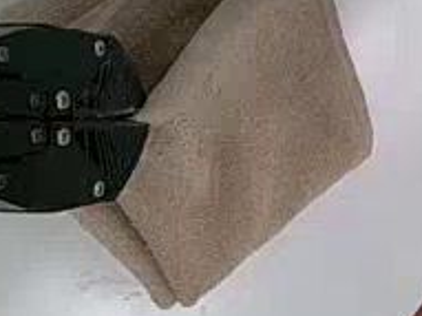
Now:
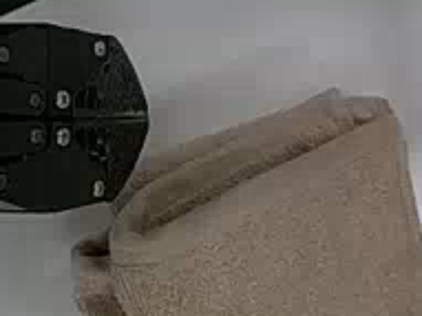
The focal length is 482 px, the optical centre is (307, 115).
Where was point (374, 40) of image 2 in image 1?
out of view
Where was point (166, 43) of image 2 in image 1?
out of view
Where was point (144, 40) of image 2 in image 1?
out of view
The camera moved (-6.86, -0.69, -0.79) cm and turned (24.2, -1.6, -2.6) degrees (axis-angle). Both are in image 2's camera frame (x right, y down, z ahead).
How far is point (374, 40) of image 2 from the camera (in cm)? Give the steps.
In image 1: out of view, so can't triangulate
Depth by eye ~ 34.2 cm
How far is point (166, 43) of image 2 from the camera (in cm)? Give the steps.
In image 1: out of view, so can't triangulate
Depth by eye ~ 25.9 cm
